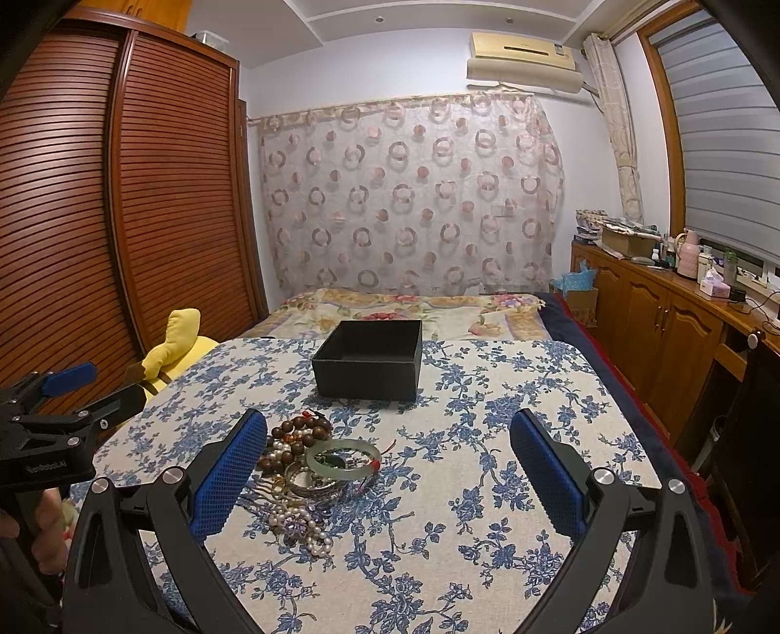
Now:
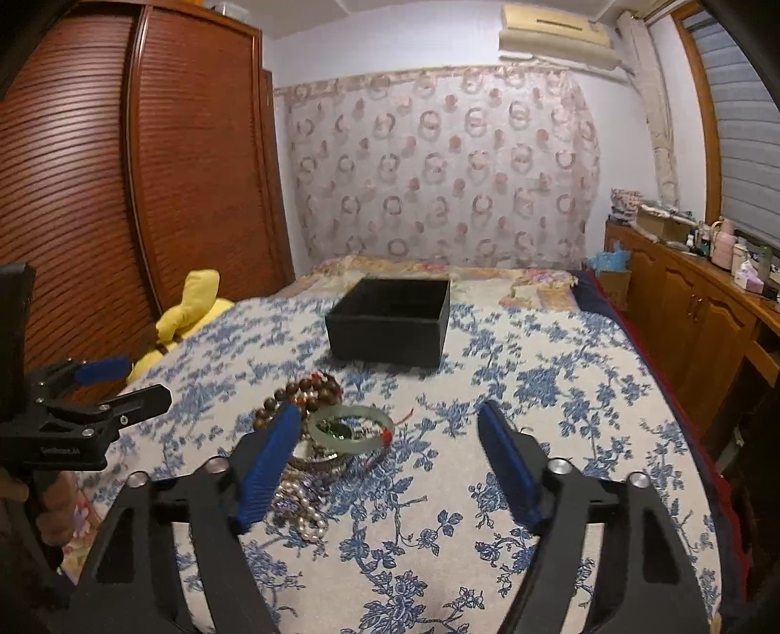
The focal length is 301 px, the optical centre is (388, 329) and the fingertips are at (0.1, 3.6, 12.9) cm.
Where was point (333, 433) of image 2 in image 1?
[328, 465]
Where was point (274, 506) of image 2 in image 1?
[285, 529]
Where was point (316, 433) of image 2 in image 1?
[314, 465]
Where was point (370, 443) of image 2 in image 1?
[361, 471]
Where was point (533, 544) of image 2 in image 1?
[513, 545]
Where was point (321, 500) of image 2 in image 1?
[325, 521]
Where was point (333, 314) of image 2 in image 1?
[318, 358]
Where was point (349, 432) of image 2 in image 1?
[342, 463]
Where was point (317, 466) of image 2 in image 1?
[318, 493]
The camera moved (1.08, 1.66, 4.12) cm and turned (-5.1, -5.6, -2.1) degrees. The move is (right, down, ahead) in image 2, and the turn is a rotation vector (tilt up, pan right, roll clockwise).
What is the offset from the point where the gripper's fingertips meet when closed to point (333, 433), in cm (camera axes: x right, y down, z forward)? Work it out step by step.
Match in image 1: (328, 465)
Lens distortion: too large to triangulate
Estimated depth ~ 24.0 cm
Right of the camera ~ -4.7 cm
Down from the camera ~ 8.8 cm
From the fingertips = (right, down, depth) - fingertips = (-4.7, 8.8, 24.0) - (0.1, 3.6, 12.9) = (-4.8, 5.2, 11.1) cm
Between the fingers? no
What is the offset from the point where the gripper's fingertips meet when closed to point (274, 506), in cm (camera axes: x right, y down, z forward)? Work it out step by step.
Match in image 1: (285, 529)
Lens distortion: too large to triangulate
Estimated depth ~ 17.0 cm
Right of the camera ~ -7.9 cm
Down from the camera ~ 12.2 cm
From the fingertips = (right, down, depth) - fingertips = (-7.9, 12.2, 17.0) - (0.1, 3.6, 12.9) = (-8.0, 8.6, 4.1) cm
Between the fingers? no
